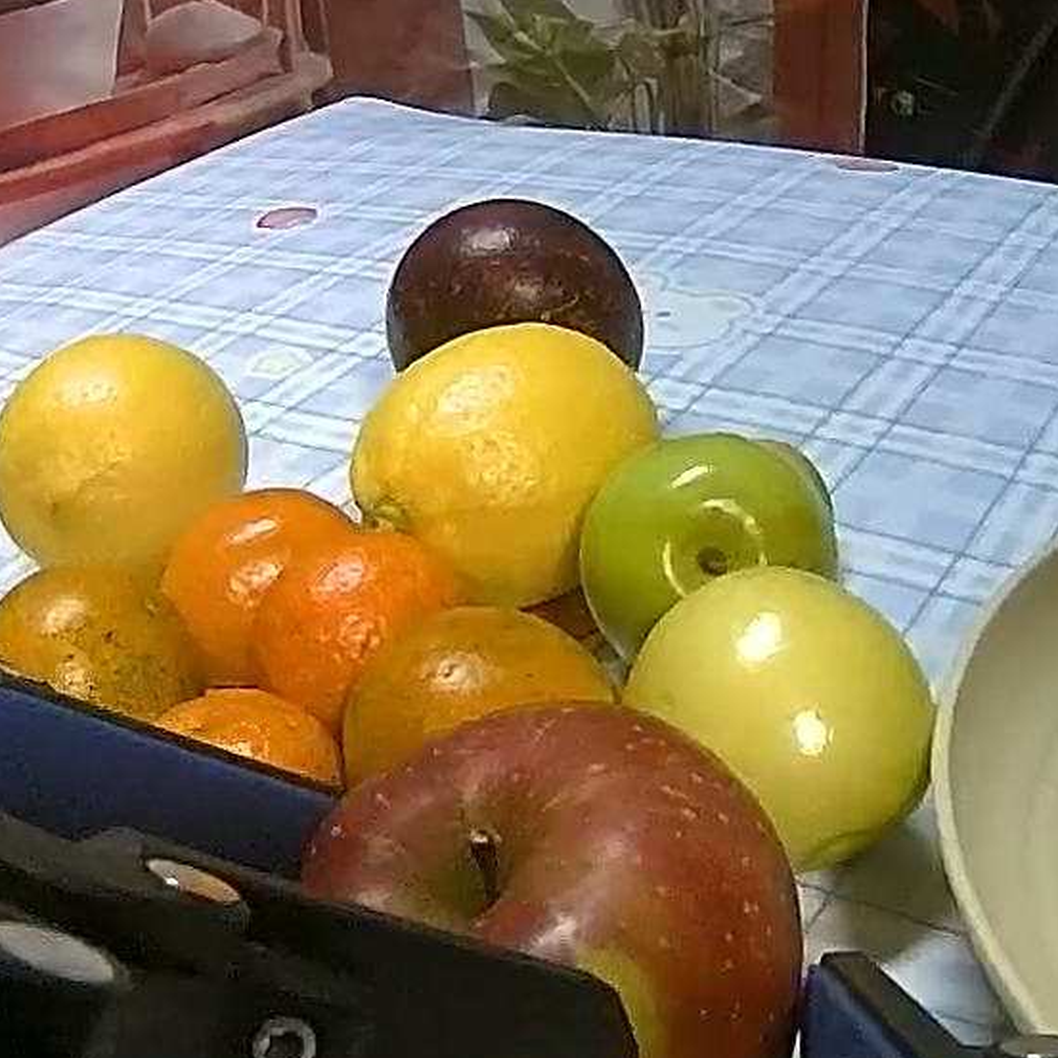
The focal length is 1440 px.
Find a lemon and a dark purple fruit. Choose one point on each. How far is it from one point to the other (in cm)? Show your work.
Lemon: at (115, 437), depth ≈ 28.4 cm
Dark purple fruit: at (498, 264), depth ≈ 30.9 cm
Offset in the image plane ≈ 8.8 cm
Depth offset = 30.9 - 28.4 = 2.5 cm
Total distance = √(offset in the image plane² + depth offset²) = √(8.8² + 2.5²) = 9.1 cm
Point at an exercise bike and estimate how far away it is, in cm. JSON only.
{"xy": [1049, 22], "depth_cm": 106.8}
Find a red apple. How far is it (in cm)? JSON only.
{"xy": [582, 835], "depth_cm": 13.4}
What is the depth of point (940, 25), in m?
1.210
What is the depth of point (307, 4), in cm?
97.0
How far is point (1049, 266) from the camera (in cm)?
41.3
